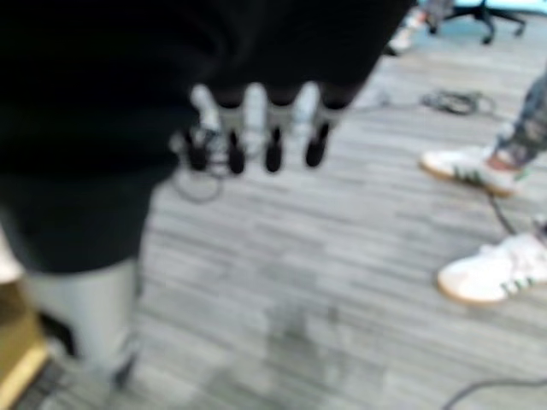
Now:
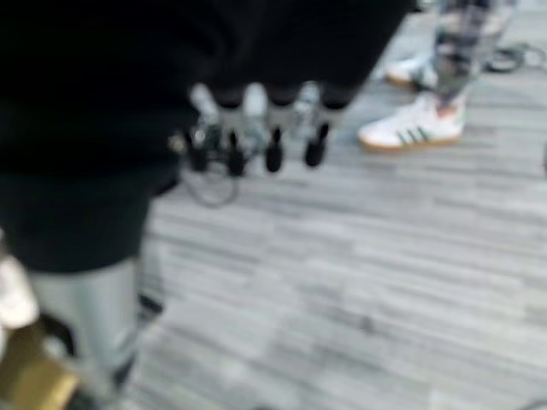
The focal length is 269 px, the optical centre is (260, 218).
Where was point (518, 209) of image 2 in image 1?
[464, 226]
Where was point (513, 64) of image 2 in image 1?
[468, 108]
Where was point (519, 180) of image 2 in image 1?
[466, 202]
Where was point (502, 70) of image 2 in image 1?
[458, 112]
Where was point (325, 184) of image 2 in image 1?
[303, 191]
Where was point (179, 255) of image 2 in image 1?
[159, 245]
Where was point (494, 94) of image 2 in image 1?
[450, 130]
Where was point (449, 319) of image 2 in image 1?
[404, 312]
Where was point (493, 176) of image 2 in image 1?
[445, 197]
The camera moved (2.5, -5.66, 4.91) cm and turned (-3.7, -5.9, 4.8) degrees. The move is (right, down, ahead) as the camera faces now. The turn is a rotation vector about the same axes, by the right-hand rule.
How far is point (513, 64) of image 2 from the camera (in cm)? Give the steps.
In image 1: (468, 108)
Lens distortion: small
Without the rotation = (468, 108) rotated by (3.7, 5.9, -4.8) degrees = (512, 55)
Disparity in y = 55 - 64 = -9 px, too small to triangulate
Depth by eye ~ 104.3 cm
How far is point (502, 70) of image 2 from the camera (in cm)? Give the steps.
In image 1: (458, 112)
Lens distortion: small
Without the rotation = (458, 112) rotated by (3.7, 5.9, -4.8) degrees = (500, 61)
Disparity in y = 61 - 70 = -9 px, too small to triangulate
Depth by eye ~ 102.3 cm
